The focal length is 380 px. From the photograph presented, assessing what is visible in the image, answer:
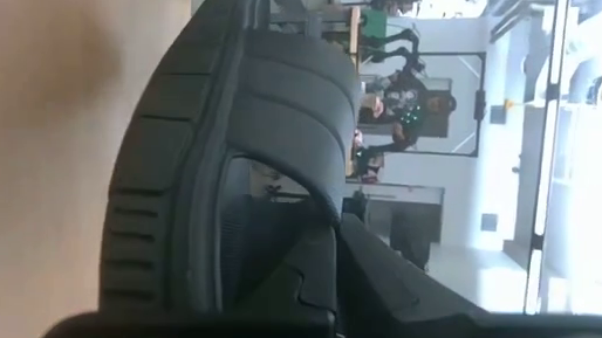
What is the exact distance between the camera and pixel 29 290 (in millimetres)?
162

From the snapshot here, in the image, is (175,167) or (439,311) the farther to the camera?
(175,167)

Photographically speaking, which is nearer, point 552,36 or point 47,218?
point 47,218

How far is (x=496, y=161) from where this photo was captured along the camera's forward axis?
138.05 inches

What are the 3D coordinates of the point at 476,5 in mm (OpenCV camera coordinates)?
(1639, -1536, 3586)

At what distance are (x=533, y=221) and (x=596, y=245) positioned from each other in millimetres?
515

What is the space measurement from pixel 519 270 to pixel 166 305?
400.4cm

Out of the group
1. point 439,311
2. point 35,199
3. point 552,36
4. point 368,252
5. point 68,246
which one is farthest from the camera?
point 552,36

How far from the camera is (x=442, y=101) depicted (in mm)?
3503

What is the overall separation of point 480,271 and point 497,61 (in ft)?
6.301

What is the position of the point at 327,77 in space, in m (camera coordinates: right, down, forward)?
(0.008, -0.029, 0.121)

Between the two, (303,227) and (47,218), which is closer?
(303,227)

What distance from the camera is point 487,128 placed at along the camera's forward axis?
350.3 centimetres

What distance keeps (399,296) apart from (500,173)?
3889mm

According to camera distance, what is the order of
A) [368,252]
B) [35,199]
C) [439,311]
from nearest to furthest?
[439,311], [368,252], [35,199]

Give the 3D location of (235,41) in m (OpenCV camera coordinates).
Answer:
(-0.020, -0.040, 0.118)

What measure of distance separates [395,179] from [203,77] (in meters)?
3.619

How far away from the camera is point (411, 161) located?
3.580 meters

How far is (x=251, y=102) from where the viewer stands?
0.105m

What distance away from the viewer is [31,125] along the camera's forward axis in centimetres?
15.7

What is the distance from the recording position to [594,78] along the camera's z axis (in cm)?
298.9

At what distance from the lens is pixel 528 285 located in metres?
3.234

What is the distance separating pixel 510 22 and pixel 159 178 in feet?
13.555
